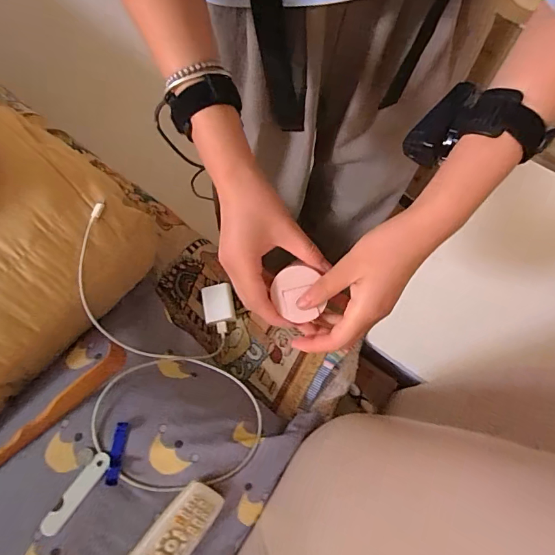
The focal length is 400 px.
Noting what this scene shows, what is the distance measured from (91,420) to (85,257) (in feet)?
0.63

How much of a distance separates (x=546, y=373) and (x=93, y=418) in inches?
26.73

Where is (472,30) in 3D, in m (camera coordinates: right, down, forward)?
(0.220, -0.279, 0.447)

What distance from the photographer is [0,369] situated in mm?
460

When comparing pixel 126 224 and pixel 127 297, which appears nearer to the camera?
pixel 126 224

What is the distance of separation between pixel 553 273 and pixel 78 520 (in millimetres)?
795

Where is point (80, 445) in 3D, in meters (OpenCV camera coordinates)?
(-0.220, 0.189, 0.444)

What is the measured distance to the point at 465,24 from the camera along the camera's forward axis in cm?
43.3

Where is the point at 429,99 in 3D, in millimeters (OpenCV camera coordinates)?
(194, -227, 505)

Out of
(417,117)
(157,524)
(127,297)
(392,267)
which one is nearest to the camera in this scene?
(392,267)

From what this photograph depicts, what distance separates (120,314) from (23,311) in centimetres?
13.1

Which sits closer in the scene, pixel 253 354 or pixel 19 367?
pixel 19 367

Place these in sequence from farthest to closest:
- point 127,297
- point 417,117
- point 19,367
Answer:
point 127,297, point 417,117, point 19,367

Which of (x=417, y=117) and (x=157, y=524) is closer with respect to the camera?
(x=157, y=524)

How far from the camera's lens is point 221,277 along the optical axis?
2.125 ft

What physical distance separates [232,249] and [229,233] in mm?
14

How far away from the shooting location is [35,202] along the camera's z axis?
1.545 feet

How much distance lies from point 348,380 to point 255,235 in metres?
0.34

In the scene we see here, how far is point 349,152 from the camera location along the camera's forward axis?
0.59m

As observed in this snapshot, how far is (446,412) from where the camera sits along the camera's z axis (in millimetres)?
681

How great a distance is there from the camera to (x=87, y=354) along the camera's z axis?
516 millimetres

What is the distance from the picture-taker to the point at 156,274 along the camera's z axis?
64.8cm

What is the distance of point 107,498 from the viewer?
42.8 cm
